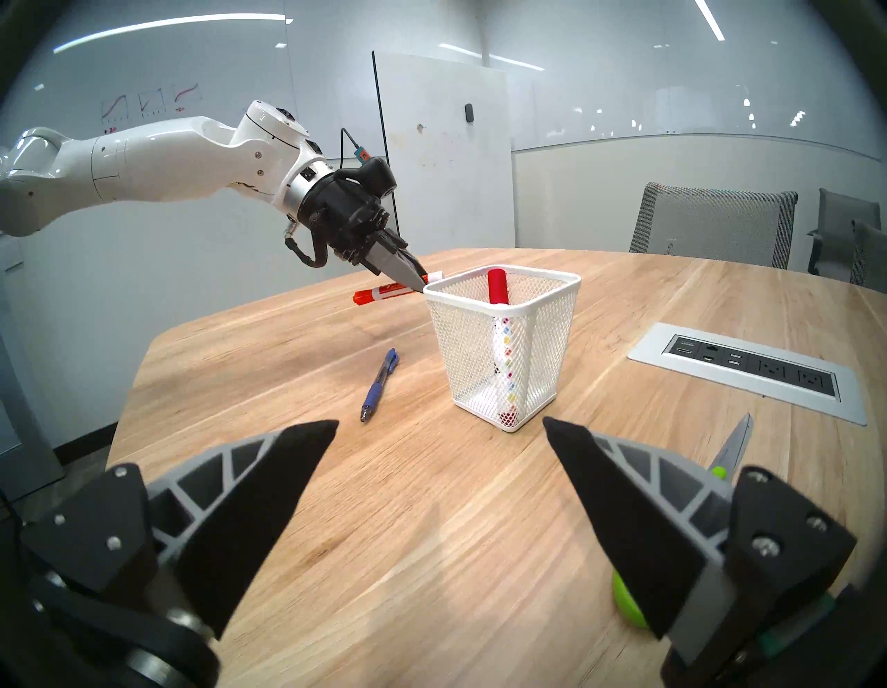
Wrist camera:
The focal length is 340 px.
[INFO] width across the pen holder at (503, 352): 107 mm
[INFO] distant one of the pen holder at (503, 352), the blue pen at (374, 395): the blue pen
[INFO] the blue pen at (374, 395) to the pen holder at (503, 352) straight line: 148 mm
